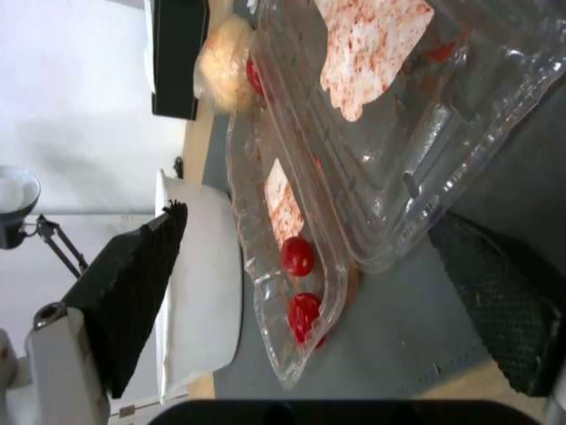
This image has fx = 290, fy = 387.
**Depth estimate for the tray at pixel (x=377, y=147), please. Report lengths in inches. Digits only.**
6.1

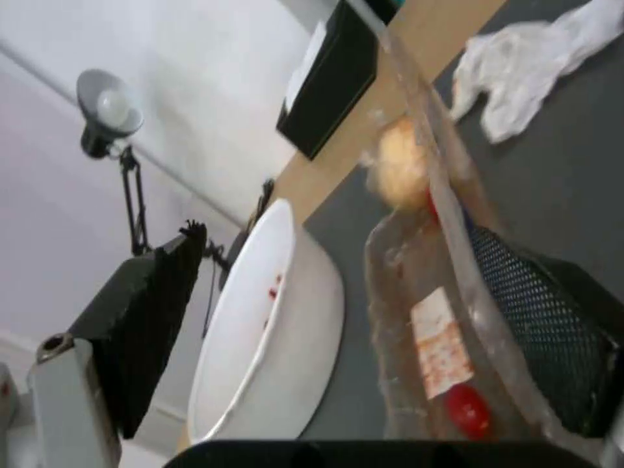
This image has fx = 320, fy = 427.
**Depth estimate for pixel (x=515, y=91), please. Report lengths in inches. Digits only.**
9.9

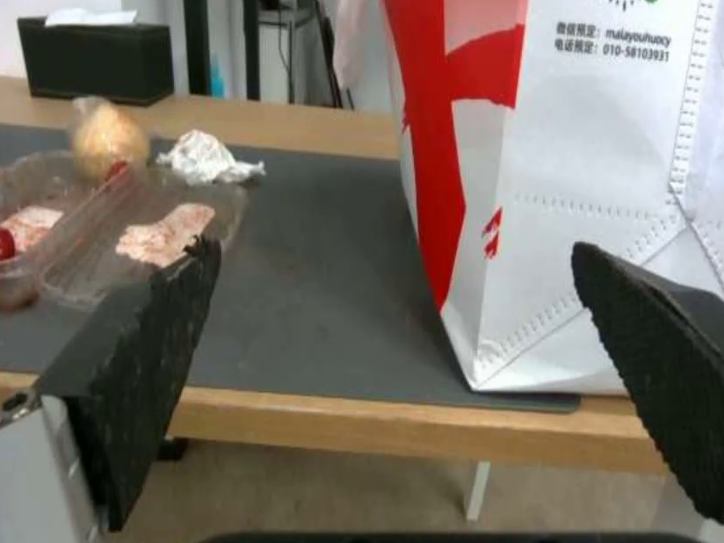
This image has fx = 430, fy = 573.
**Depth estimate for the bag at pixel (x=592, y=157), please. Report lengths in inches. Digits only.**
8.8

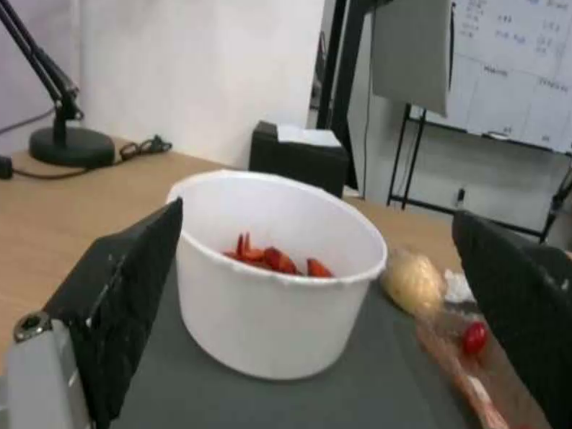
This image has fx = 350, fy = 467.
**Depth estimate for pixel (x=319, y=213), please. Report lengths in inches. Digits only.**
18.1

